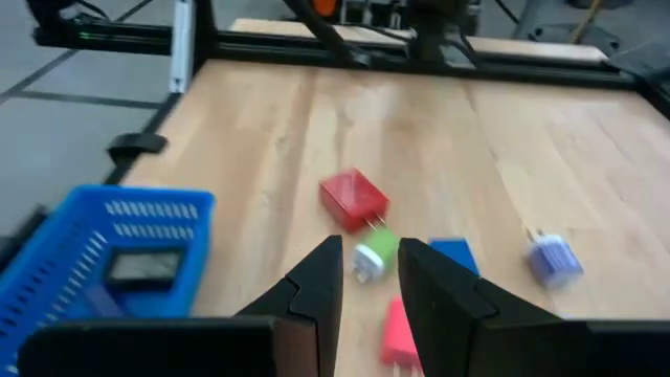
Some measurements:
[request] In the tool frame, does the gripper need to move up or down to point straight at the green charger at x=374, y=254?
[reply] Move down.
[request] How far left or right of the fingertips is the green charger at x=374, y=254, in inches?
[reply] Looks like 0.8in right.
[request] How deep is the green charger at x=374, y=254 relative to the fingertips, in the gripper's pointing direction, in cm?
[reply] I'd say 14.2cm.
